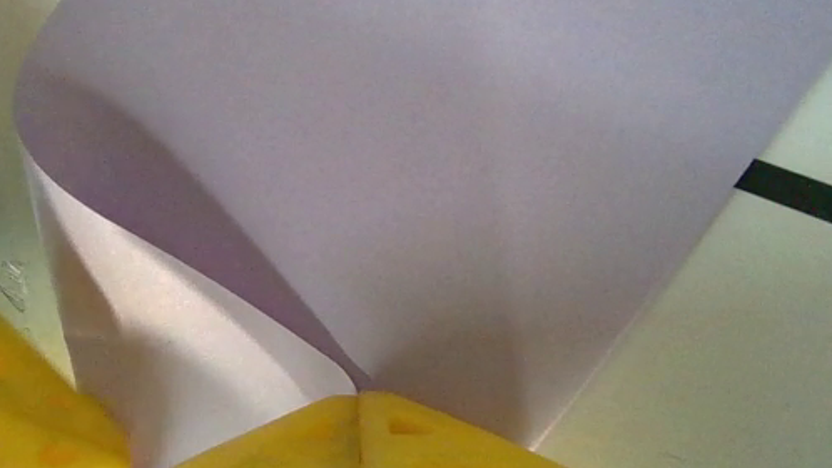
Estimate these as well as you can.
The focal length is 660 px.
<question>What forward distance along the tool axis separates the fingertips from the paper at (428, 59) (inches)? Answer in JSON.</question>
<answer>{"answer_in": 0.8}</answer>
